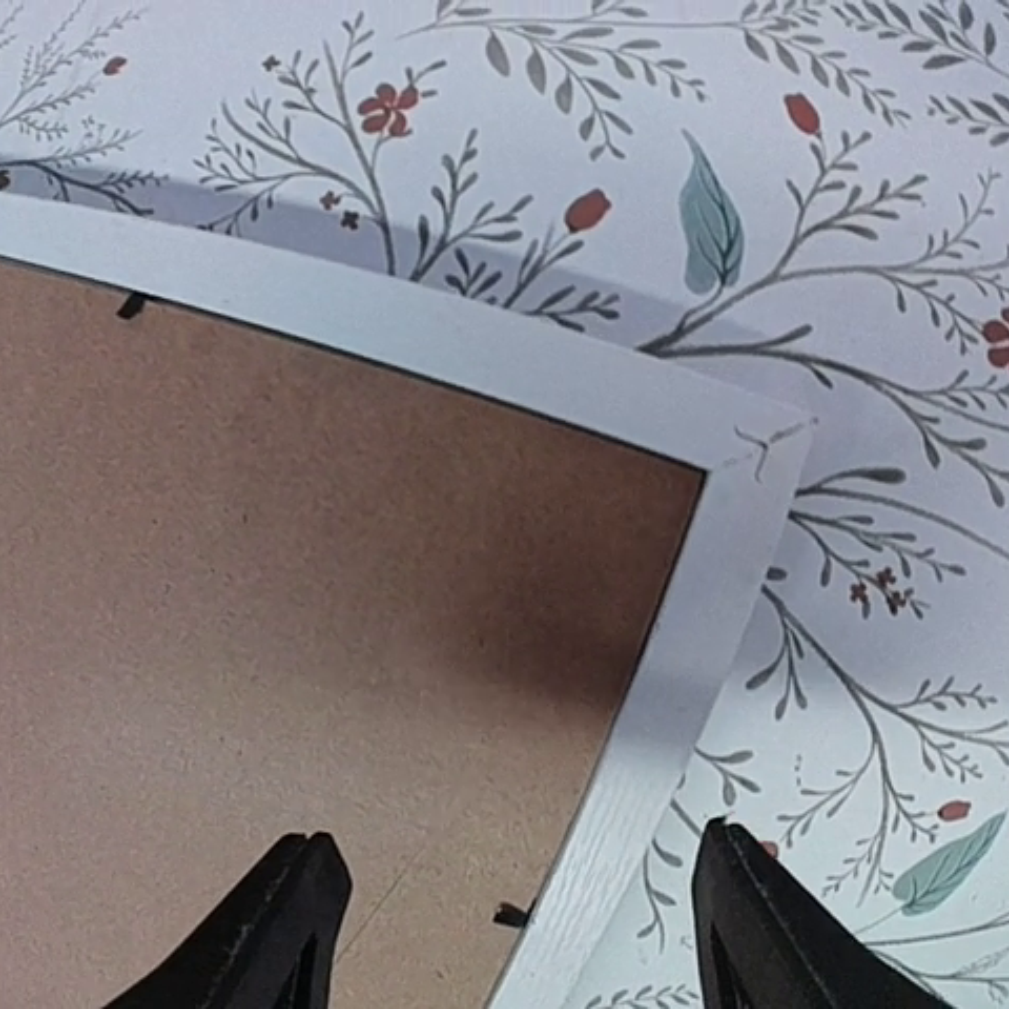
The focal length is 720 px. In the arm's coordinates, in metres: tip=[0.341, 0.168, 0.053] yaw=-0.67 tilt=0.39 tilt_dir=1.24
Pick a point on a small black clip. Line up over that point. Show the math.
Small black clip: at (509, 915)
Where the gripper would land: (538, 757)
Gap right in the image: about -0.007 m
Gap up in the image: about -0.040 m
Image right, in the arm's axes = (cos(yaw), sin(yaw)) = (cos(-0.67), sin(-0.67)) = (0.784, -0.621)
Image up, in the arm's axes = (-sin(yaw), cos(yaw)) = (0.621, 0.784)
Move = gap right * image right + gap up * image up = -0.007 * (0.784, -0.621) + (-0.040) * (0.621, 0.784) = (-0.030, -0.027) m
New position = tip + move = (0.341, 0.168) + (-0.030, -0.027) = (0.311, 0.141) m
Distance to move = sqrt((-0.030)^2 + (-0.027)^2) = 0.040 m
Lined up to begin with (within 0.02 m)? 0.040 >= 0.02, so no
